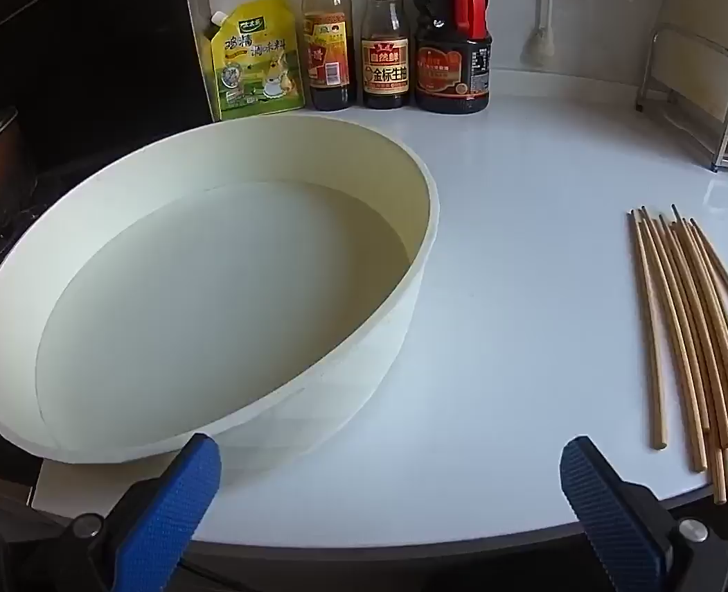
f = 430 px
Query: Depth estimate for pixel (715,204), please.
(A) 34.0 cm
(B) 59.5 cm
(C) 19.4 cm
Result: (A)
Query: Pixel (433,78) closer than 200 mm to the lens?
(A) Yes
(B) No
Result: (B)
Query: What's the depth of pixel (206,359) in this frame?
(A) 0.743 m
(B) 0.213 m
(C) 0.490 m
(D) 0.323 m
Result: (B)
